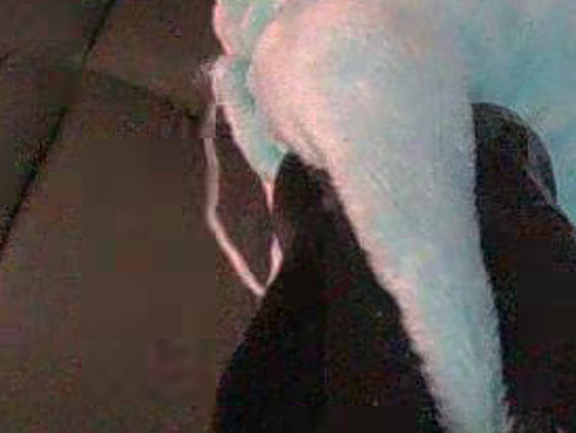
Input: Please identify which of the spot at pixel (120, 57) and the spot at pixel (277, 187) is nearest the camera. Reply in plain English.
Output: The closer one is the spot at pixel (277, 187).
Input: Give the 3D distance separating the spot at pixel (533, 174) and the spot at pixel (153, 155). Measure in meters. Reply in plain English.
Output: Close to 0.550 m.
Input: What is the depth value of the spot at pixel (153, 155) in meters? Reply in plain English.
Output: About 0.608 m.
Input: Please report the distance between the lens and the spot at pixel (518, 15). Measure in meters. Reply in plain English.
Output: Roughly 0.112 m.
